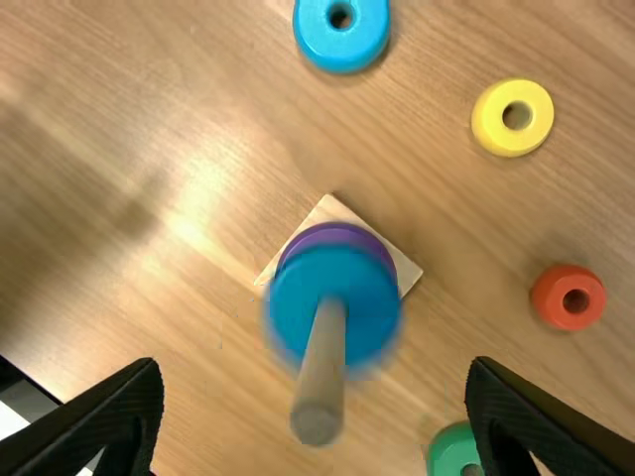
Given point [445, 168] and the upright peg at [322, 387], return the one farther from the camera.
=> point [445, 168]
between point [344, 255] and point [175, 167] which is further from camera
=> point [175, 167]
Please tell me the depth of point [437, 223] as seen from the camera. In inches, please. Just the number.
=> 10.6
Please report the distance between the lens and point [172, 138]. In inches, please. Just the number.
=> 10.8
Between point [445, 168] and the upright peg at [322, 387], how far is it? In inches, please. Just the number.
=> 8.0
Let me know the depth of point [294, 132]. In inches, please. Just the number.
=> 10.6
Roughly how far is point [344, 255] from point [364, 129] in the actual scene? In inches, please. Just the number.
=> 4.4
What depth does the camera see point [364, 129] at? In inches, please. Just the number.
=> 10.4
